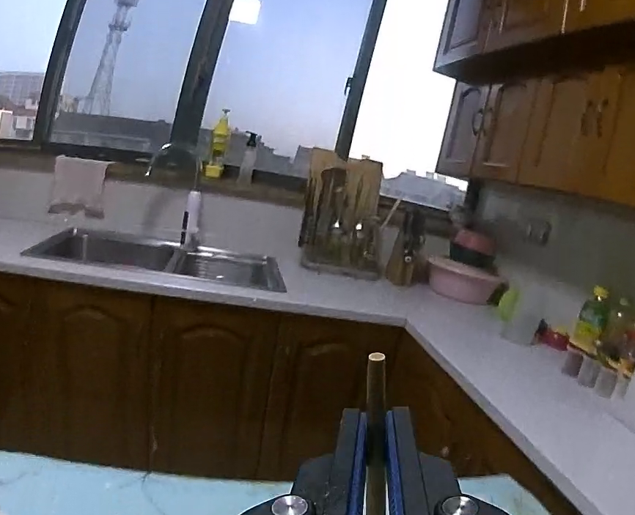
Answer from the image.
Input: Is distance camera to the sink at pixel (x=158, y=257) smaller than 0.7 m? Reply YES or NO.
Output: NO
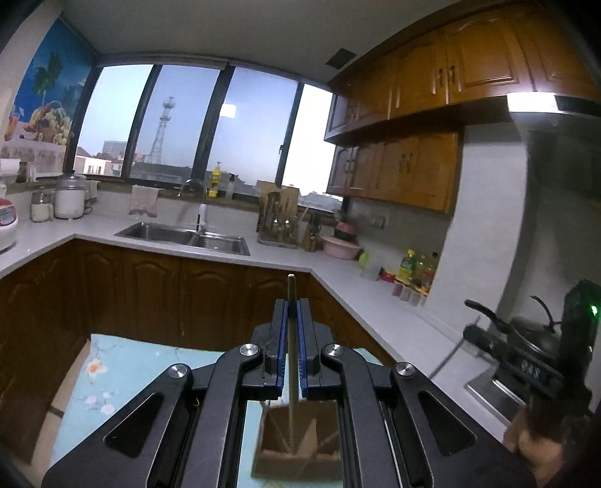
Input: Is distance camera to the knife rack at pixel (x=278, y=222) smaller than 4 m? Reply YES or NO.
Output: YES
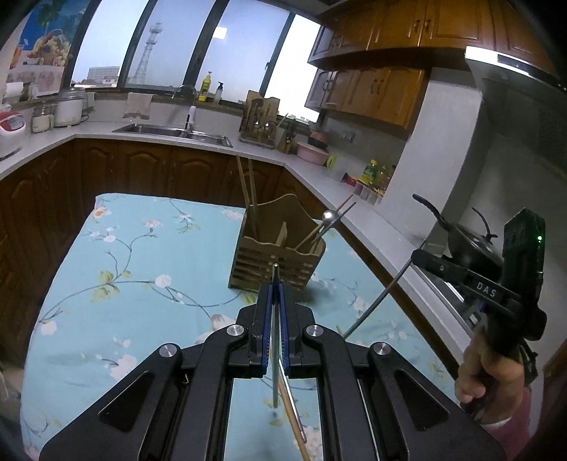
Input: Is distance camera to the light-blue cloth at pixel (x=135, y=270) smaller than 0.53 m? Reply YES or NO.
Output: YES
